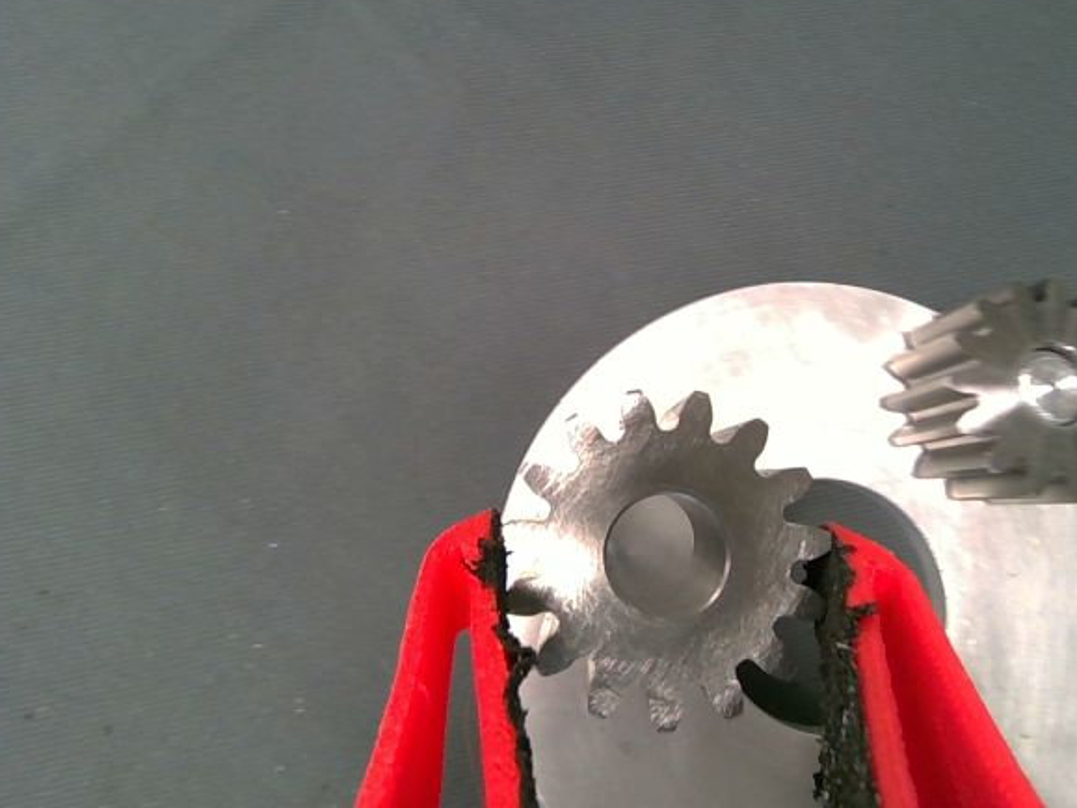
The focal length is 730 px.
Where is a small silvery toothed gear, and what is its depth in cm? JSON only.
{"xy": [1023, 403], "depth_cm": 12.8}
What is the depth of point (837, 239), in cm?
16.9
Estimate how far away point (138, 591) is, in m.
0.143
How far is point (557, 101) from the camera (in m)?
0.171
